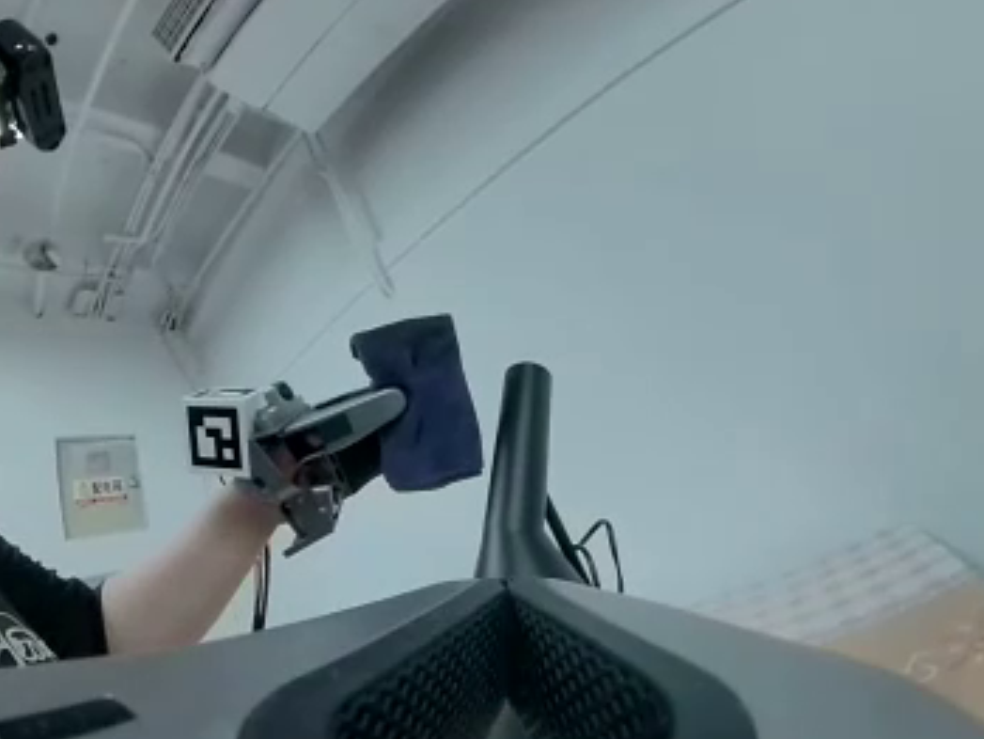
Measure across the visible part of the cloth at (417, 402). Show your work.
True size ≈ 14.8 cm
Opposite edges: (398, 322), (439, 487)
Apparent size = √((439 − 398)² + (487 − 322)²) = 170 px
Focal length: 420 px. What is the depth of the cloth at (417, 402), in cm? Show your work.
Depth = focal length × true size / apparent size = 420 × 14.8 / 170 = 36.6 cm
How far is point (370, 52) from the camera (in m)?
1.428
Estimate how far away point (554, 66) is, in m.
1.293
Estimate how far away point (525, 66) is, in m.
1.352
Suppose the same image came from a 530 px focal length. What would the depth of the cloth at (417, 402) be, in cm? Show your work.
Depth = focal length × true size / apparent size = 530 × 14.8 / 170 = 46.1 cm
